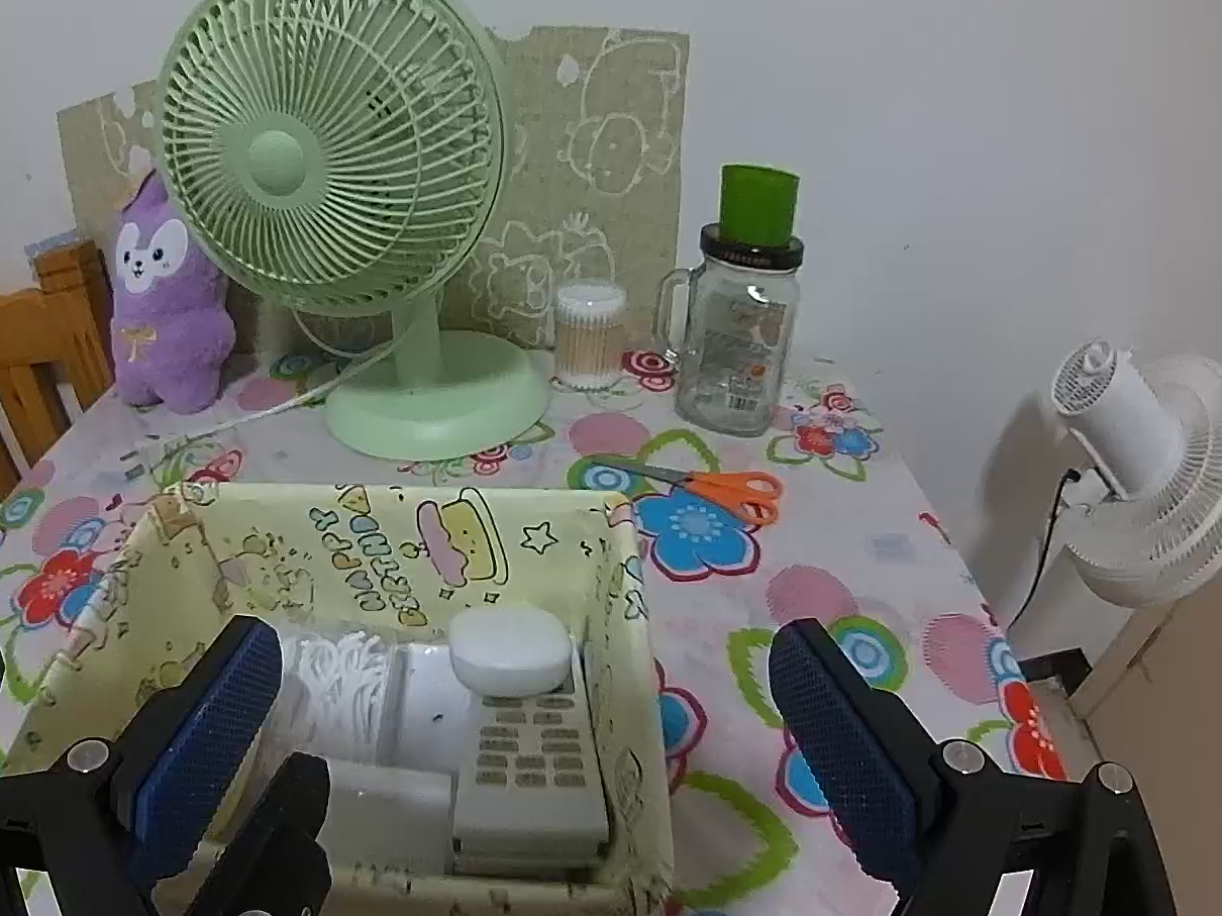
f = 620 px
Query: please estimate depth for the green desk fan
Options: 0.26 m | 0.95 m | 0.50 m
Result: 0.26 m
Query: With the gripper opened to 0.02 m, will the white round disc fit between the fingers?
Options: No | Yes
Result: No
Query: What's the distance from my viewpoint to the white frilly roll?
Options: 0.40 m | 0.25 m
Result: 0.25 m
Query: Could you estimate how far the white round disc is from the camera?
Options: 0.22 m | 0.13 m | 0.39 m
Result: 0.22 m
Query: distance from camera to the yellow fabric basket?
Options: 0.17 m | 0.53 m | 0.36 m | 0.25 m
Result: 0.25 m
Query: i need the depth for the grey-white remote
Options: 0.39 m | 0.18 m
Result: 0.18 m
